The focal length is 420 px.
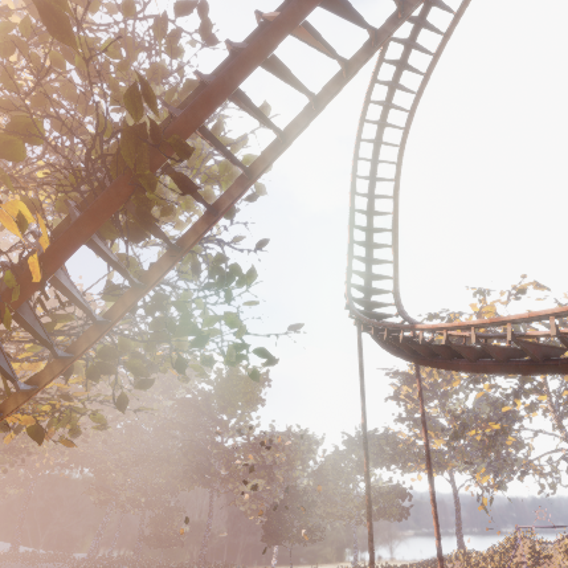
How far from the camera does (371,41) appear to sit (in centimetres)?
816

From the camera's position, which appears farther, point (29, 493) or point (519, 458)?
point (29, 493)

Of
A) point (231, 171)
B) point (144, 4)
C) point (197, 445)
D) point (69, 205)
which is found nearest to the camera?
point (69, 205)

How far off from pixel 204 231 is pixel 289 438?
69.4 metres

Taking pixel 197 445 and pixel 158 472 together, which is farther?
pixel 158 472

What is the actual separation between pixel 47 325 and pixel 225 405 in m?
53.9

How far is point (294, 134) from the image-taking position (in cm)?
786

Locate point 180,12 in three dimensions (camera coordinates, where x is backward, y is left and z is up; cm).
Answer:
(-1163, 267, 721)

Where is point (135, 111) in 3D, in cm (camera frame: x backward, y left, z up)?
(-628, 207, 245)

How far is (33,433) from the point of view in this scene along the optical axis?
12.8 meters

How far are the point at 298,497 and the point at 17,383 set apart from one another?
157 feet

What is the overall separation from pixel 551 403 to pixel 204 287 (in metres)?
44.7

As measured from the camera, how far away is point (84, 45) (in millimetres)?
8212

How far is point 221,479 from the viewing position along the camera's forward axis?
55.8 meters

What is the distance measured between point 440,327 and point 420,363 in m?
2.51

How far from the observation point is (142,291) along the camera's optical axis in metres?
7.91

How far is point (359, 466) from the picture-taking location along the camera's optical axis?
209 ft

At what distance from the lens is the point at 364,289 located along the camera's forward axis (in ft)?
59.9

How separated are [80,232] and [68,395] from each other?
32.6ft

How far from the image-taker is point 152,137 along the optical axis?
21.0 feet

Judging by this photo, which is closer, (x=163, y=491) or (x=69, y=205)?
(x=69, y=205)

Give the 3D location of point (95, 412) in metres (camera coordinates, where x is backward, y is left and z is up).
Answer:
(-15.12, 6.29, -4.37)

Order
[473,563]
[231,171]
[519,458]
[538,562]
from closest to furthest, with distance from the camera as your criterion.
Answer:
1. [231,171]
2. [538,562]
3. [473,563]
4. [519,458]
